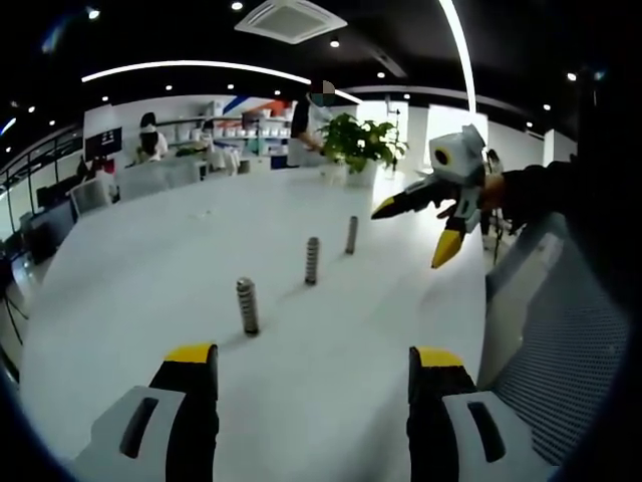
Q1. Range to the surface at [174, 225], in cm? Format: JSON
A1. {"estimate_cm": 41.0}

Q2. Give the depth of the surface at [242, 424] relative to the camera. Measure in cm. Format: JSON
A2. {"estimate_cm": 10.2}

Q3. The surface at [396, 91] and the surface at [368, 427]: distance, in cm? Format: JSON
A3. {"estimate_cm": 549.9}

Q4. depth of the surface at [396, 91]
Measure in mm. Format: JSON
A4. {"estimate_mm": 3699}

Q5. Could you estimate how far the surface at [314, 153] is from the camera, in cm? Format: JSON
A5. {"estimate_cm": 145.5}

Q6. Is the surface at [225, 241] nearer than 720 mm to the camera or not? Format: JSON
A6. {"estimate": true}

